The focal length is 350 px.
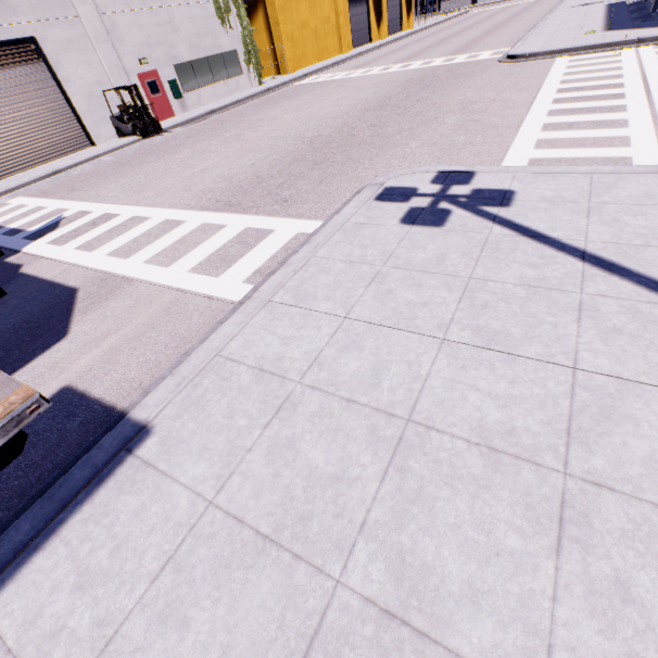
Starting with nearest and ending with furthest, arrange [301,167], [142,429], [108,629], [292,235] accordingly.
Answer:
[108,629]
[142,429]
[292,235]
[301,167]

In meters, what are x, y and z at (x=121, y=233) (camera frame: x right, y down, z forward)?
(-5.29, -2.41, 8.91)

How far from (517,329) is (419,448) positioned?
184 centimetres

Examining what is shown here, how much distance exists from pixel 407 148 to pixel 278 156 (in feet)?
14.3

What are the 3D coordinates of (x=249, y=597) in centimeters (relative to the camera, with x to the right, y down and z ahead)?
(-56, 188, 240)

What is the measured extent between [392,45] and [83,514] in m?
47.3

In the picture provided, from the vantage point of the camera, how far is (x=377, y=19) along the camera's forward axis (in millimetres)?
40688

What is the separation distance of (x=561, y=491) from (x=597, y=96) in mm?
13422

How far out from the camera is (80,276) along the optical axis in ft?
24.5

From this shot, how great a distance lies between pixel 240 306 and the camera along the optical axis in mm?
5449

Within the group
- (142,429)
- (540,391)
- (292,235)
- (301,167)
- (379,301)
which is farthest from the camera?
(301,167)

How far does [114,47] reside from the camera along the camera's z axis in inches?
727

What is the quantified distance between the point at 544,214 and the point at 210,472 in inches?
236

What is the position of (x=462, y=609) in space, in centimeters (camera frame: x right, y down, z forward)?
(84, 177, 216)

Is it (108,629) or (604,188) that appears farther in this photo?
(604,188)

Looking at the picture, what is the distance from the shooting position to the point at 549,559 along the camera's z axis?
227 cm

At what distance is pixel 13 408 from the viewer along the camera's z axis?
2.10 meters

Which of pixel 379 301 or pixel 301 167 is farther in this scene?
pixel 301 167

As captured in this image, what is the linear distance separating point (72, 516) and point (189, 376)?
1655 millimetres

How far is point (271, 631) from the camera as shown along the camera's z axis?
224 cm

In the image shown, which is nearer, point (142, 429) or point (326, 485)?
point (326, 485)

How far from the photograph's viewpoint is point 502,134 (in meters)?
9.63

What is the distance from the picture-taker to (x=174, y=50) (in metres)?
21.1
